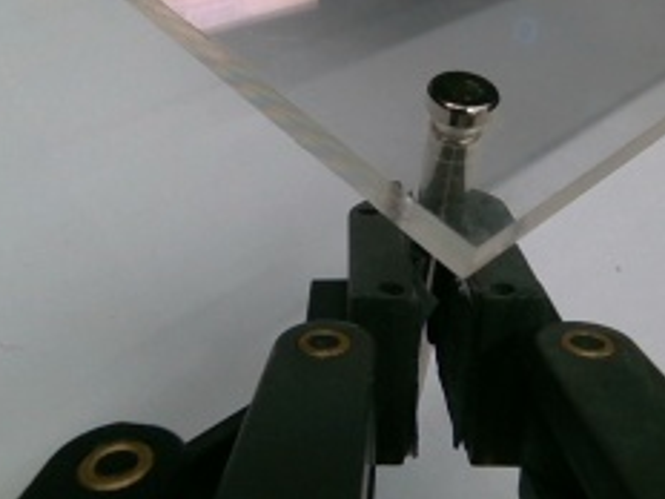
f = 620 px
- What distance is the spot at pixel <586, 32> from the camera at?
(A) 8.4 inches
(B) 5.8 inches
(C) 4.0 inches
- A
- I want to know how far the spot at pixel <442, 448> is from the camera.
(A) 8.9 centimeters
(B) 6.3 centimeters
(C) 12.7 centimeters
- C
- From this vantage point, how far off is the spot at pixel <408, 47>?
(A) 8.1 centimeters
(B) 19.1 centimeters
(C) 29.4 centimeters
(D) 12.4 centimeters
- B
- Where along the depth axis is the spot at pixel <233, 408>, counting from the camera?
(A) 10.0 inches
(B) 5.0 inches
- B
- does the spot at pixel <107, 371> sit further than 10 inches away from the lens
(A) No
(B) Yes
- A
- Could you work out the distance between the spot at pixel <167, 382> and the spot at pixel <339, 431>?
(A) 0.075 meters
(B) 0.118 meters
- A
